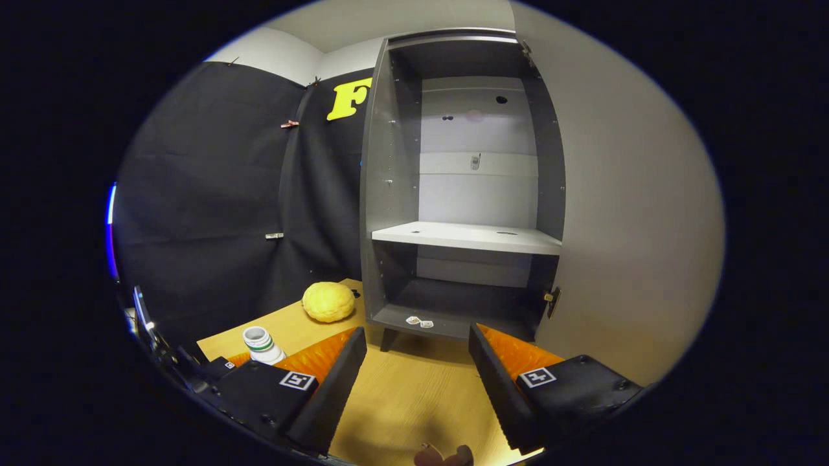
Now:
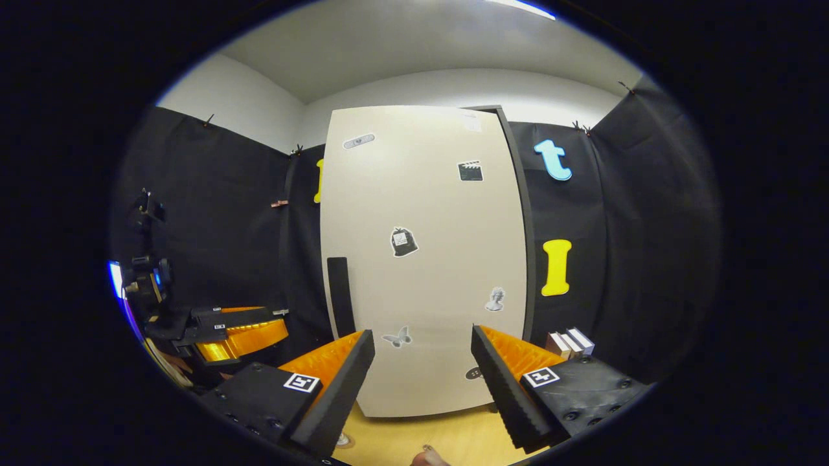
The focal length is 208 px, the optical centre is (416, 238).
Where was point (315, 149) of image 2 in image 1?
[332, 79]
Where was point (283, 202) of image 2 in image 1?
[294, 123]
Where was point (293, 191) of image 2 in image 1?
[305, 114]
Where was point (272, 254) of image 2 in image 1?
[275, 172]
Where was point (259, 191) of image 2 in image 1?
[270, 112]
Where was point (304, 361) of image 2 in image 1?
on the gripper
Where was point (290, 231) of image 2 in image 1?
[297, 150]
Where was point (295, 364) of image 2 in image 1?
on the gripper
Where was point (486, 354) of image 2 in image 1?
on the gripper
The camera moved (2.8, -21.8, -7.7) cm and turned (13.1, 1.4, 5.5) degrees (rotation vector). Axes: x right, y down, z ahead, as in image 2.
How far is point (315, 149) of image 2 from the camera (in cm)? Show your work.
Same point in image 1: (332, 79)
Lens distortion: too large to triangulate
Depth by eye ≈ 115.4 cm
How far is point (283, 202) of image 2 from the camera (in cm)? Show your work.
Same point in image 1: (294, 123)
Lens distortion: too large to triangulate
Depth by eye ≈ 108.8 cm
